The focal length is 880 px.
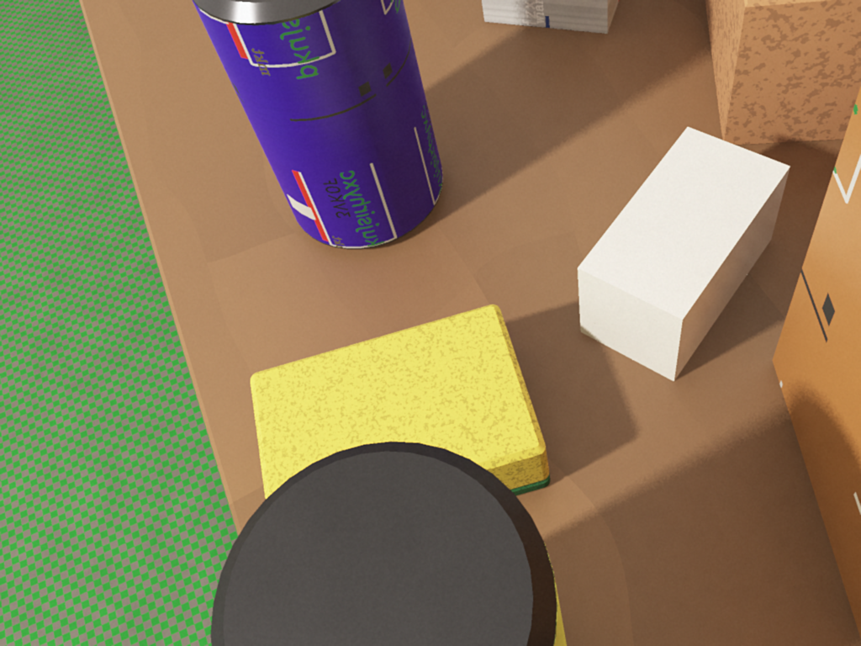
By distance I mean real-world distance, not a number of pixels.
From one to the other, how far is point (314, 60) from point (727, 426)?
18.1cm

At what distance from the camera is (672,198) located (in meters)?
0.298

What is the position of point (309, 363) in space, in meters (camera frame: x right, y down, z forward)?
(-0.042, 0.014, 0.300)

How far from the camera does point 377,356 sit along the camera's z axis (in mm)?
297

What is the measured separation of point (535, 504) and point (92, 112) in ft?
5.705

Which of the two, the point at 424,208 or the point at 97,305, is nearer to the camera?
the point at 424,208

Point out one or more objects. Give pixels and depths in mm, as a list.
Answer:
- sponge (406, 399): 286 mm

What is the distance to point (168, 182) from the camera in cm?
40.1

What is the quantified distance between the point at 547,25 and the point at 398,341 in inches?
7.68

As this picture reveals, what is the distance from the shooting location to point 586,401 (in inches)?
12.14

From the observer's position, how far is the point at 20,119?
5.972 ft

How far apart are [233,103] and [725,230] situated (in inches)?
9.69

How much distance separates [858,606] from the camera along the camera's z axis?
251 mm

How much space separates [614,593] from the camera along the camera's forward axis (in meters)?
0.273

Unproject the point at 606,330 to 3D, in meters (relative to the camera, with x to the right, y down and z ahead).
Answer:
(0.062, 0.003, 0.310)

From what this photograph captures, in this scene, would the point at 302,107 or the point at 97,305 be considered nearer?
the point at 302,107

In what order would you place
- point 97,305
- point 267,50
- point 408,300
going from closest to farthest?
1. point 267,50
2. point 408,300
3. point 97,305

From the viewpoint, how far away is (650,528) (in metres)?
0.281
